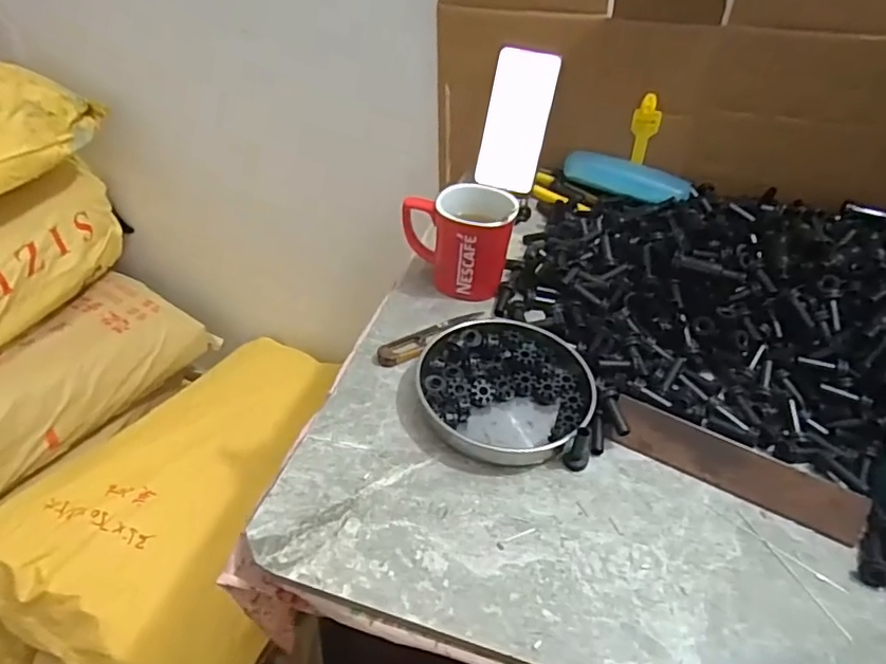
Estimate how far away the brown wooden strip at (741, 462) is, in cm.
44.0
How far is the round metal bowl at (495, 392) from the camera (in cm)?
48.3
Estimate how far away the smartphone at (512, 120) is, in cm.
72.2
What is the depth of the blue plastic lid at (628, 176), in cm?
72.6
